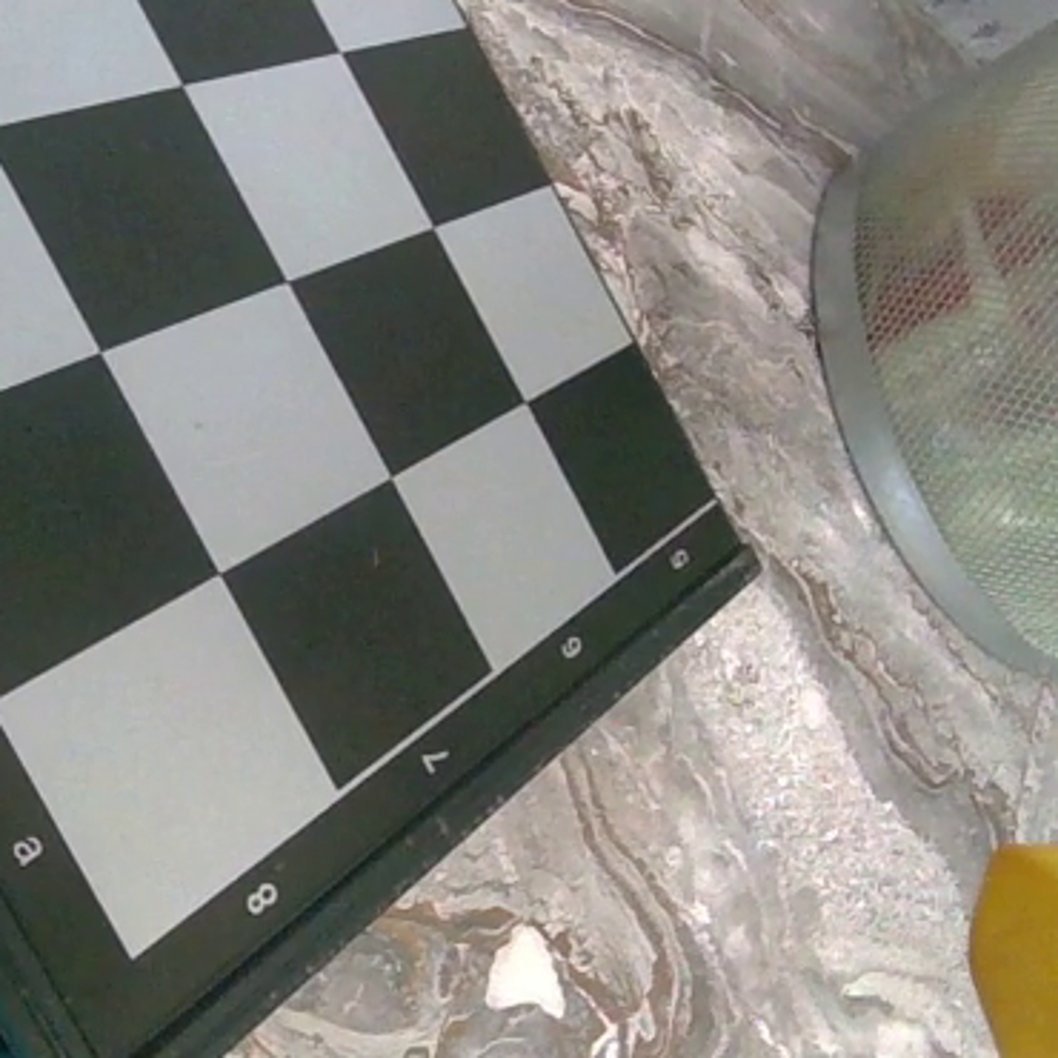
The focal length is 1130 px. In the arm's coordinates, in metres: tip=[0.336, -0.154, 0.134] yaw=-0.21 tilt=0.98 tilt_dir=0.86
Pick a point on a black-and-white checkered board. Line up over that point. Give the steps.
Black-and-white checkered board: pixel (98, 127)
Spot straight below the gripper: (75, 919)
Gap right in the picture ≈ -0.010 m, ignoring height (the point only appears right of the landing spot because of the viewpoint)
Gap up in the picture ≈ 0.124 m
Picture right, in the arm's axes = (cos(yaw), sin(yaw)) = (cos(-0.21), sin(-0.21)) = (0.978, -0.208)
Picture up, in the arm's axes = (-sin(yaw), cos(yaw)) = (0.208, 0.978)
Move = gap right × picture right + gap up × picture up = -0.010 × (0.978, -0.208) + 0.124 × (0.208, 0.978) = (0.016, 0.123) m
New position = tip + move = (0.336, -0.154) + (0.016, 0.123) = (0.352, -0.031) m
Distance to move = √(0.016² + 0.123²) = 0.124 m
Lined up to begin with (within 0.02 m)? 0.124 ≥ 0.02, so no
